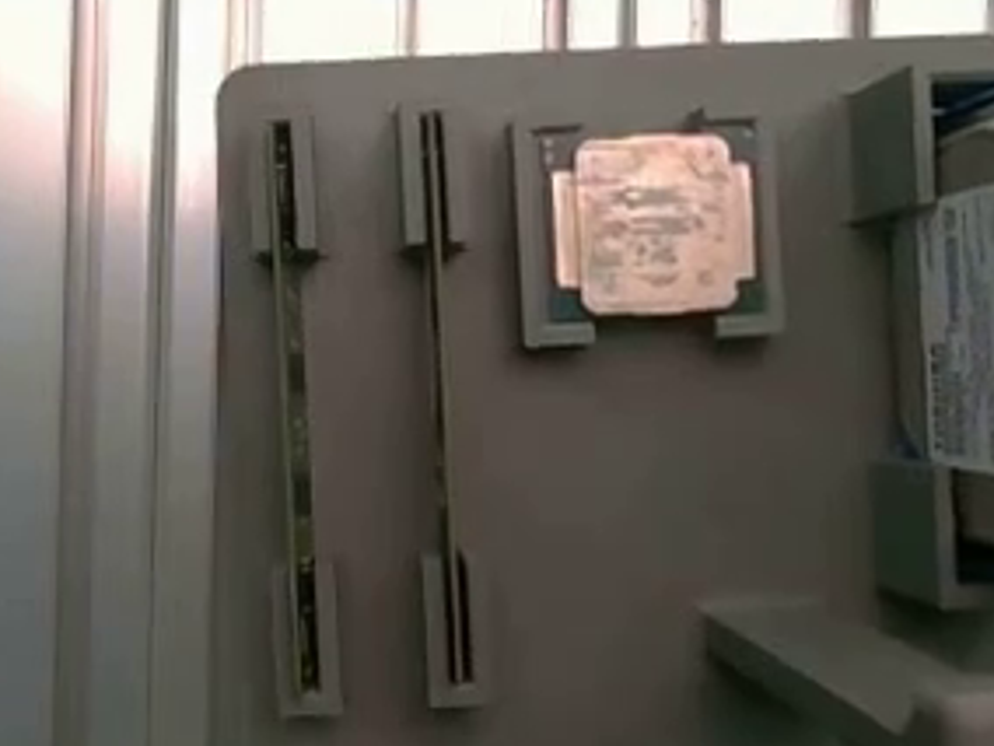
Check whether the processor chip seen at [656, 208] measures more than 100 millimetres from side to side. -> no
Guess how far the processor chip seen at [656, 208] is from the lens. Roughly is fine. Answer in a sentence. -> Seen from the camera, the processor chip seen at [656, 208] lies at a depth of 336 millimetres.
